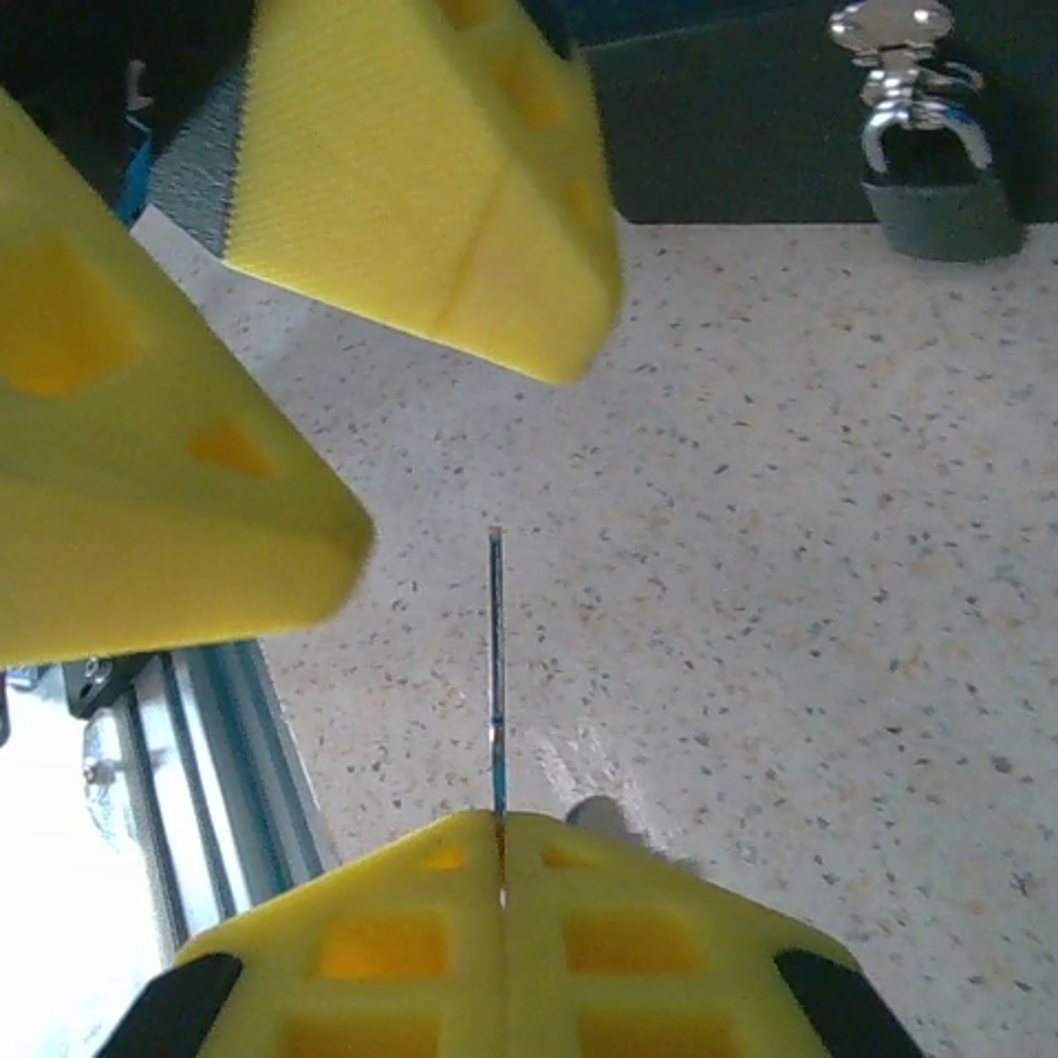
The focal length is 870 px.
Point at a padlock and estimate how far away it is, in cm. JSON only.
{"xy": [937, 197], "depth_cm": 19.7}
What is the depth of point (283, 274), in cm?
12.4
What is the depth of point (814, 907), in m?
0.202
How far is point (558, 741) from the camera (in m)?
0.258
